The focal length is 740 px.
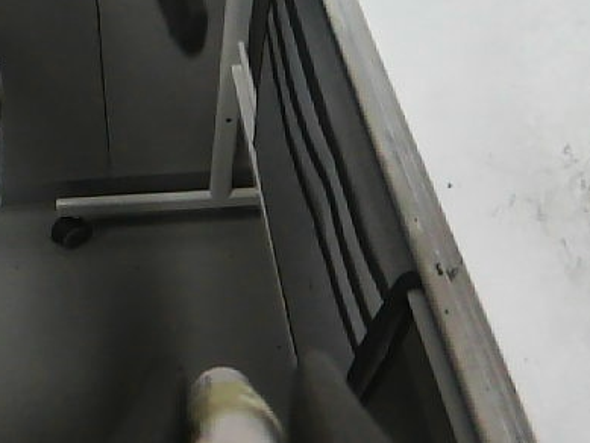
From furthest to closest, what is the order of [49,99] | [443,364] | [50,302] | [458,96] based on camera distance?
1. [50,302]
2. [49,99]
3. [458,96]
4. [443,364]

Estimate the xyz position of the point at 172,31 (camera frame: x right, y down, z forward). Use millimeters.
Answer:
(-33, -52, 199)

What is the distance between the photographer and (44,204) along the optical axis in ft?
4.479

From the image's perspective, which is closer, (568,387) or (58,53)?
(568,387)

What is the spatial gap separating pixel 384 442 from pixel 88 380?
3.893 ft

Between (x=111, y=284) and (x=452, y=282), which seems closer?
(x=452, y=282)

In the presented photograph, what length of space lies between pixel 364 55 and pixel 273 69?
1.161 ft

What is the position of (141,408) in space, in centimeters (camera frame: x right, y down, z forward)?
(-2.0, 2.4, 9.4)

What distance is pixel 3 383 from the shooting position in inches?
46.09

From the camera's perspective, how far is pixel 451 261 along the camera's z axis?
33.7 centimetres

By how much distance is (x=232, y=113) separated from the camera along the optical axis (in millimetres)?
1187

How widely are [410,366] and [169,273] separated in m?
0.894

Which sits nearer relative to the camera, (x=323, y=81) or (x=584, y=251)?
(x=584, y=251)

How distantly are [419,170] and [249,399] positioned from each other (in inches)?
11.08

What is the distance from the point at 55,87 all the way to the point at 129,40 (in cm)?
15.7

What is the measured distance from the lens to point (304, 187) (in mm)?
677

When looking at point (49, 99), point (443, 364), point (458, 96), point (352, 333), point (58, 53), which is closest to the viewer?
point (443, 364)

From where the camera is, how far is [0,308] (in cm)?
124.8

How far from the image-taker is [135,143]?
124.4 cm

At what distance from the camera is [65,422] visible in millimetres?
1149

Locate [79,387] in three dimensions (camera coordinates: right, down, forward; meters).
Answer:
(-0.349, 0.270, 1.187)

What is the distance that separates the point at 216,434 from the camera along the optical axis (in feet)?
0.289

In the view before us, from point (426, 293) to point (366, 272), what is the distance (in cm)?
20.0
